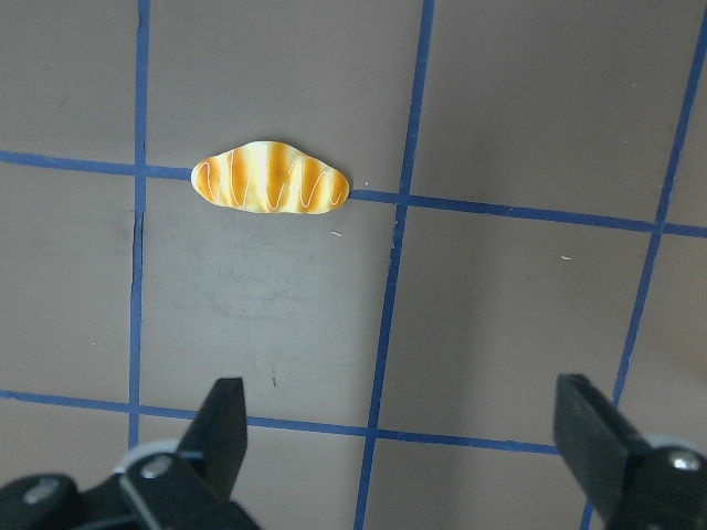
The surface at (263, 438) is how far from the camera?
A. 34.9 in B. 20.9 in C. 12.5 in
B

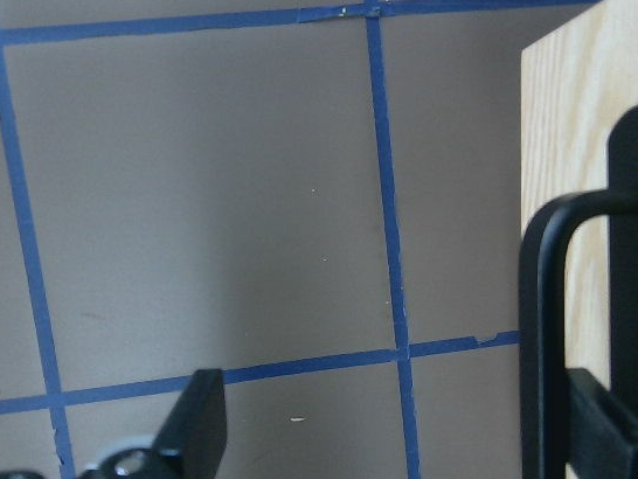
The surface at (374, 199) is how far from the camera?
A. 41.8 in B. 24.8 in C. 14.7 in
C

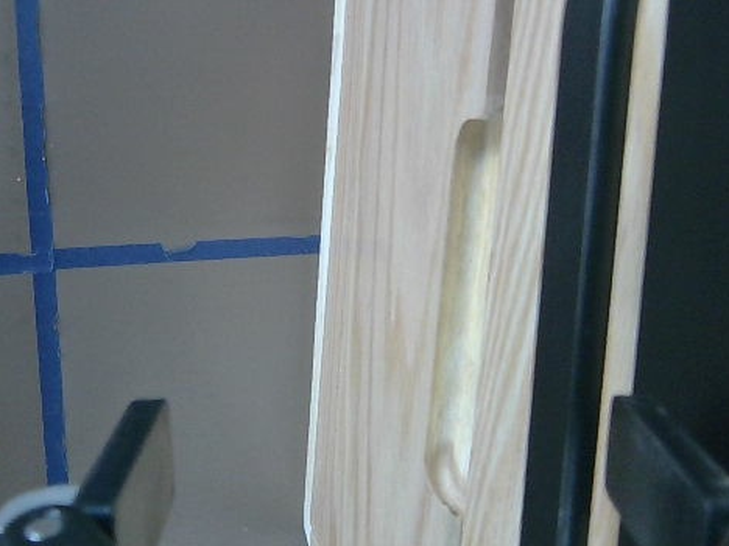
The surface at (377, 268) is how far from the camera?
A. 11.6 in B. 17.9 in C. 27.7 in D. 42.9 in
A

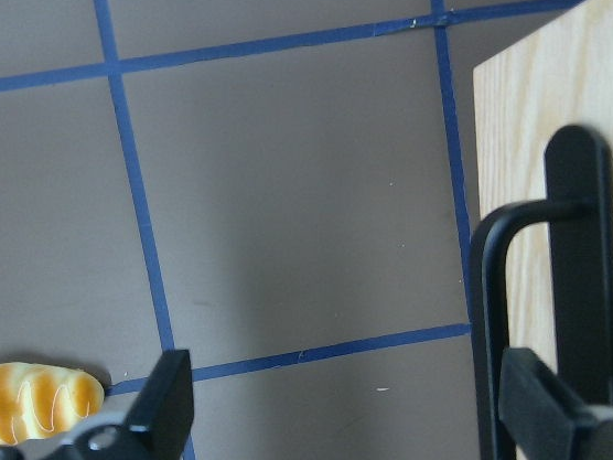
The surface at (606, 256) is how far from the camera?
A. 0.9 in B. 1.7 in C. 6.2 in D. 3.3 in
C

